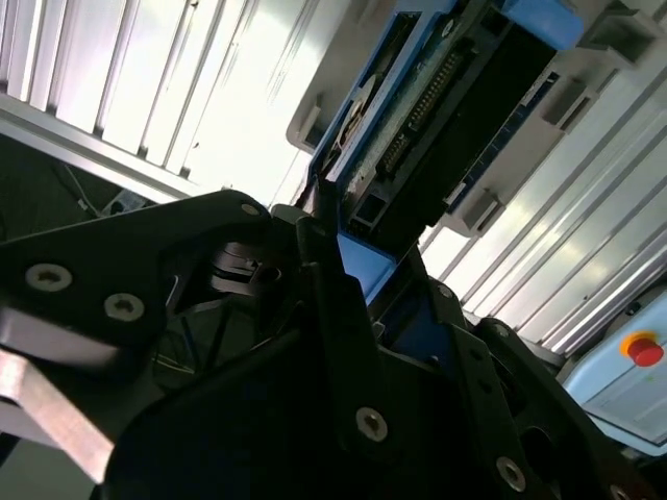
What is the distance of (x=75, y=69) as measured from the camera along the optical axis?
0.337 meters

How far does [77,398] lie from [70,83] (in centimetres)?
37.2

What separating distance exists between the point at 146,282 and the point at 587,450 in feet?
0.312

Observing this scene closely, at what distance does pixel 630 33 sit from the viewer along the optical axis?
0.296m

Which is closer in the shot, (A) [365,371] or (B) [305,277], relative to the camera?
(A) [365,371]

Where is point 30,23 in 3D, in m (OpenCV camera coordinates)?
(-0.236, -0.176, 0.321)

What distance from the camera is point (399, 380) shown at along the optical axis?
8.5 cm

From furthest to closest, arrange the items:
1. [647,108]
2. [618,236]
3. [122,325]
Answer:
[618,236]
[647,108]
[122,325]

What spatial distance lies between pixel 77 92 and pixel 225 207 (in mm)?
330

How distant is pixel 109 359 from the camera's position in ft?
0.203

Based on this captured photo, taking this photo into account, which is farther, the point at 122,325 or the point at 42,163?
the point at 42,163

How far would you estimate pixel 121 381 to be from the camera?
0.065 metres

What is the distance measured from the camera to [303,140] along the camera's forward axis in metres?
0.322

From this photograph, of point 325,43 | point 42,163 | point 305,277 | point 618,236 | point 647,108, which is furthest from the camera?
point 42,163

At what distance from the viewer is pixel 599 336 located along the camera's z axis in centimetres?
47.9

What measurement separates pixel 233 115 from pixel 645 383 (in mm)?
540

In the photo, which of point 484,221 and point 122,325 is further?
point 484,221

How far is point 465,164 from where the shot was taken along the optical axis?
116mm

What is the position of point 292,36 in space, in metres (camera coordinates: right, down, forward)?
(-0.031, -0.167, 0.326)

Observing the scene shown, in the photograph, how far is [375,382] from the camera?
0.072m

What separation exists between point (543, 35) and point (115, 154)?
1.214ft

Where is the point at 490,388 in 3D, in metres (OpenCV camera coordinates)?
(0.033, 0.029, 0.085)

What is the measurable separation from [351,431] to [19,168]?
1.525m
